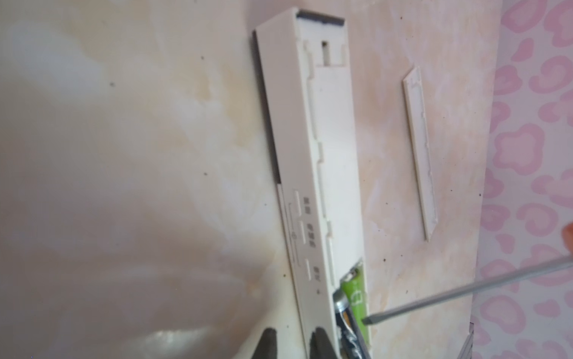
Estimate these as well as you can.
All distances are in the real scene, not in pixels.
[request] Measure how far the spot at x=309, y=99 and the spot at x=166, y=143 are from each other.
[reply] Around 4.6 centimetres, point to point.
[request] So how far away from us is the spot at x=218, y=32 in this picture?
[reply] I'd say 8.4 centimetres.
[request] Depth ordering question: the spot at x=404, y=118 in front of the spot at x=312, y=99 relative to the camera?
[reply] No
